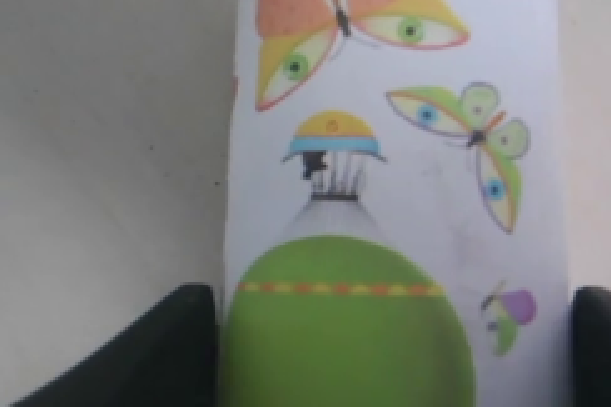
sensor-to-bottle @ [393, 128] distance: 11 cm
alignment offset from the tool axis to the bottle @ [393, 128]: 0 cm to the left; 4 cm up
